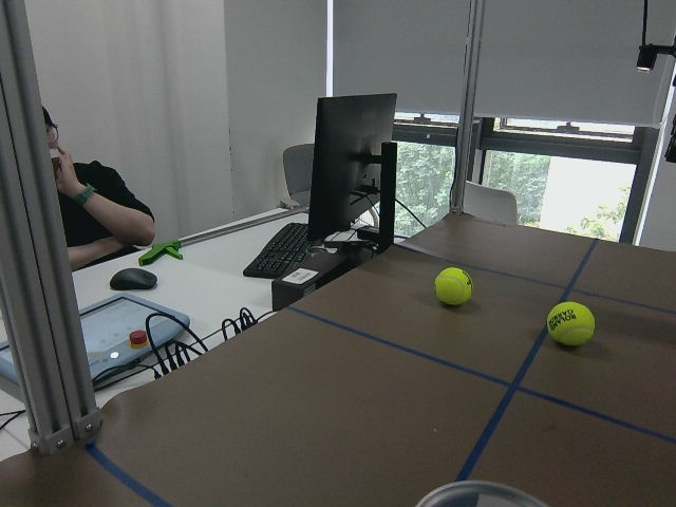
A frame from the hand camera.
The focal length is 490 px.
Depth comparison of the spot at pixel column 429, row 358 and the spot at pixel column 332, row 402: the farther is the spot at pixel column 429, row 358.
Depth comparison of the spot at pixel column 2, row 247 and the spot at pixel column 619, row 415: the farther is the spot at pixel column 619, row 415.
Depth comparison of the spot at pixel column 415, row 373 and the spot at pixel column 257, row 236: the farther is the spot at pixel column 257, row 236.
